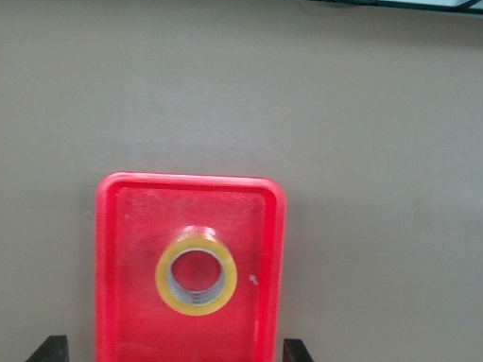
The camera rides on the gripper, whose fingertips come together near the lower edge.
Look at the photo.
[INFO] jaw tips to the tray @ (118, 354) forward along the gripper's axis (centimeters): 38.3
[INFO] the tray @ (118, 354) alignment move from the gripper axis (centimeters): left 11.6, down 20.5
